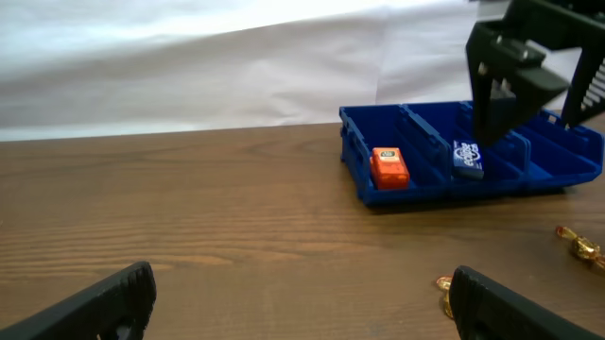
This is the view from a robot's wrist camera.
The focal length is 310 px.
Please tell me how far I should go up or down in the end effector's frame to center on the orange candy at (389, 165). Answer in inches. down: 3.7
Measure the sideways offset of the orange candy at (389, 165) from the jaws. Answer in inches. right: 4.0
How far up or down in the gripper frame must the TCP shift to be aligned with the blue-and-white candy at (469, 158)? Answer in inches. down: 3.4
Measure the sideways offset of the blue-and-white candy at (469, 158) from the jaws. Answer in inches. right: 8.1
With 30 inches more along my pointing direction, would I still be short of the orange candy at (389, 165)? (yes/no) No
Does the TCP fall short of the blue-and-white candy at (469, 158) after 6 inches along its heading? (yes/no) Yes
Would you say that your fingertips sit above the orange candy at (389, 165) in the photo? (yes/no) No
